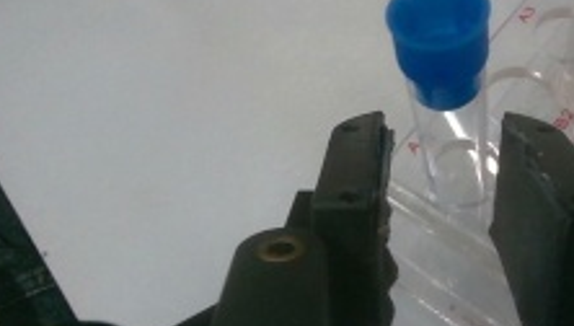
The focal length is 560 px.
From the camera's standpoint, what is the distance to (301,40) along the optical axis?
0.246 metres

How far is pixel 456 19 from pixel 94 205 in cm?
18.8

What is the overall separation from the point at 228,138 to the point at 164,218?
39mm

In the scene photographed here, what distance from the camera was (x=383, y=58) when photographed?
0.229 m

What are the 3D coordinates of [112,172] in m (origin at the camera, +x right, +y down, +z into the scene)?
(-0.066, 0.003, 0.236)

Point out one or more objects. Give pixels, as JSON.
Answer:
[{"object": "blue-capped clear plastic tube", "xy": [438, 81]}]

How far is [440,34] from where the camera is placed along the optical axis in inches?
2.74

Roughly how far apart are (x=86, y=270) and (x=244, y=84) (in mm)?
91

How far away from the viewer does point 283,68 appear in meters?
0.240

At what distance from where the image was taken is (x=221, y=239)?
207mm

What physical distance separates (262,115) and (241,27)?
5.2cm

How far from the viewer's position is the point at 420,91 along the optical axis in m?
0.079

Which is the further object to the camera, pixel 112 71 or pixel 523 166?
pixel 112 71

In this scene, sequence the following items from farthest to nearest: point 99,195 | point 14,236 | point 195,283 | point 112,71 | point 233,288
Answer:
point 14,236
point 112,71
point 99,195
point 195,283
point 233,288

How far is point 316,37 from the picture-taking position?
0.245m

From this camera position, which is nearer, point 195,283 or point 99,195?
point 195,283

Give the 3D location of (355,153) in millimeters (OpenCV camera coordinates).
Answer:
(11, -1, 88)

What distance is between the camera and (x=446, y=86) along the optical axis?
7.5 cm
